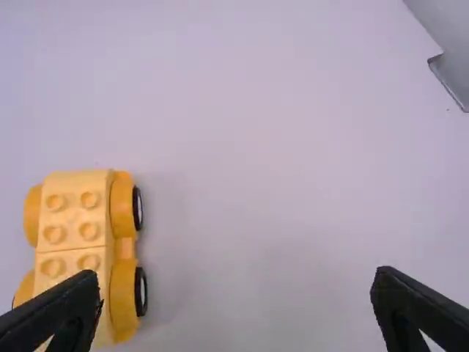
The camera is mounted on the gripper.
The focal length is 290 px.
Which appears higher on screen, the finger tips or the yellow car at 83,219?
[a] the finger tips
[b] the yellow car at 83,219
b
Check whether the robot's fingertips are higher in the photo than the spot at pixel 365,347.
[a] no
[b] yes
b
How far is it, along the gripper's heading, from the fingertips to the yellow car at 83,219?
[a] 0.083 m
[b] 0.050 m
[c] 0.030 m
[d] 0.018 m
b
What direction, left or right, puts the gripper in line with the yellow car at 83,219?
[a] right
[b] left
b
